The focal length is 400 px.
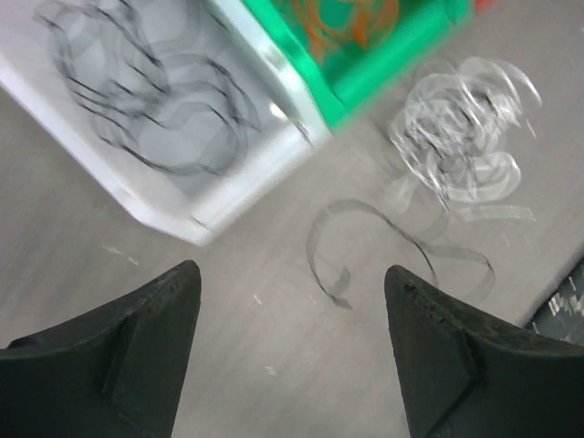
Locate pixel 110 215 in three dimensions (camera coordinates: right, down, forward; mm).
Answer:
(-136, -2, 297)

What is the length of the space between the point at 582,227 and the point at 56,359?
40.4cm

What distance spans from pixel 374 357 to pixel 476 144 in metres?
0.201

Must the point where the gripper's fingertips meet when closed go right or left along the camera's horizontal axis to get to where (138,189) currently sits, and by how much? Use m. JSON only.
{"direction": "left", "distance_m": 0.087}

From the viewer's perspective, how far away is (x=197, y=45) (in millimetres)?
272

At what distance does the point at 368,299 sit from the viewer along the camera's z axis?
1.102 ft

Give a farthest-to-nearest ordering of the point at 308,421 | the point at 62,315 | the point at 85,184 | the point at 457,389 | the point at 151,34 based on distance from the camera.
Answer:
the point at 308,421 > the point at 62,315 > the point at 85,184 > the point at 151,34 > the point at 457,389

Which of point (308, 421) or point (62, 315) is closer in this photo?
point (62, 315)

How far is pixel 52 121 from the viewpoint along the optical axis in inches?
8.16

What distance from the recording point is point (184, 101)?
27.8 centimetres

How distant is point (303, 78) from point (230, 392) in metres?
0.270

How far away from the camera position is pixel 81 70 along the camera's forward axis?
0.268 m

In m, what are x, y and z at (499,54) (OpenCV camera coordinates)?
(0.158, -0.126, 0.297)

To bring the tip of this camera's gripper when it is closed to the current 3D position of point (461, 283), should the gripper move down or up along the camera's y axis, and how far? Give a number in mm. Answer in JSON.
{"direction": "down", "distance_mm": 37}

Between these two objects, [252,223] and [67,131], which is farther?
[252,223]

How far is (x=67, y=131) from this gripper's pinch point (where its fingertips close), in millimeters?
148

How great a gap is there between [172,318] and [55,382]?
0.055 metres

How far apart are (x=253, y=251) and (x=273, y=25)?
16.9 centimetres

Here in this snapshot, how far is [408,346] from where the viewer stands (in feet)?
0.381

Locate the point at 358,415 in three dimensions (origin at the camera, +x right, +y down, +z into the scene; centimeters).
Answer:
(6.2, 18.4, 36.5)

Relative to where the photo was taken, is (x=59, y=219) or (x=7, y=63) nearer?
(x=7, y=63)

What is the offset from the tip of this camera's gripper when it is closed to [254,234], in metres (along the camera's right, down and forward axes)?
(-0.029, -0.007, 0.162)

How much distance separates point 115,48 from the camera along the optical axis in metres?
0.266

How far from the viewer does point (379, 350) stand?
35.0cm

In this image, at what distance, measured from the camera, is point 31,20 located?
250 millimetres

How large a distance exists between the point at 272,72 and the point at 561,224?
0.945ft

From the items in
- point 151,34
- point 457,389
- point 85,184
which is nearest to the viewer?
point 457,389
